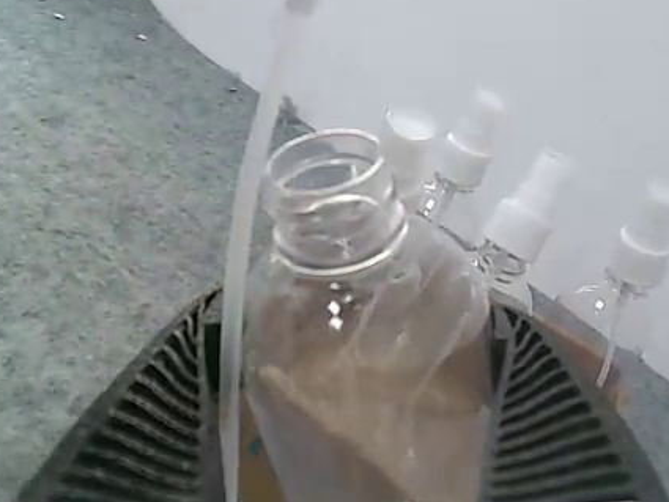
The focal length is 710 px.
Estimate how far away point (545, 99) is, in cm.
56.4
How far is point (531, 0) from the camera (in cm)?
55.3
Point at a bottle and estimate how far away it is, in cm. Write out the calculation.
Position in the image: (518, 227)
Edges: (489, 218), (548, 235)
Size in the image = √((548 − 489)² + (235 − 218)²) = 61 px
Actual size ≈ 2.5 cm
Distance = focal length × actual size ÷ size in the image = 710 × 2.5 ÷ 61 = 29.1 cm
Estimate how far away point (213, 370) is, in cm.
10.9
